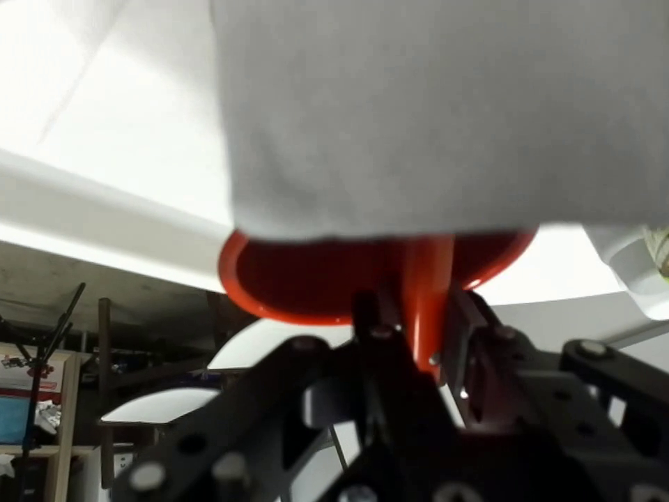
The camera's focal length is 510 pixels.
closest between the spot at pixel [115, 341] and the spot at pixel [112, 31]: The spot at pixel [112, 31]
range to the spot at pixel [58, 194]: 0.22m
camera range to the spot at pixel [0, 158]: 0.20m
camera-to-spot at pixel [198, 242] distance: 0.27m
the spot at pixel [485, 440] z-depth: 0.09m
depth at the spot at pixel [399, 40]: 0.06m
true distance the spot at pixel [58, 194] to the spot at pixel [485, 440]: 0.20m
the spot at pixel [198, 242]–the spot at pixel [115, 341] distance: 2.16m
